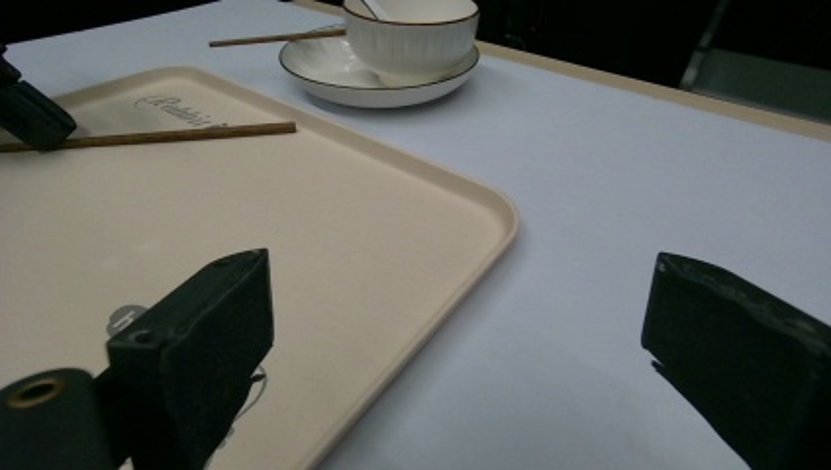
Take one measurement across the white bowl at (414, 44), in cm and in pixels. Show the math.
True size ≈ 10.0 cm
Opposite edges: (351, 43), (473, 43)
Size in pixels = 473 - 351 = 122 px
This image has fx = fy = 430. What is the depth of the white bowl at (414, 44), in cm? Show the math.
Distance from the camera = focal length * true size / size in pixels = 430 * 10.0 / 122 = 35.2 cm
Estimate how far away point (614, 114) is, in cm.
35.6
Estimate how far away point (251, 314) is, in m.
0.078
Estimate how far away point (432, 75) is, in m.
0.351
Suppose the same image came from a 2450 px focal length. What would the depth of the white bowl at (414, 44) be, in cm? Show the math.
Distance from the camera = focal length * true size / size in pixels = 2450 * 10.0 / 122 = 200.8 cm
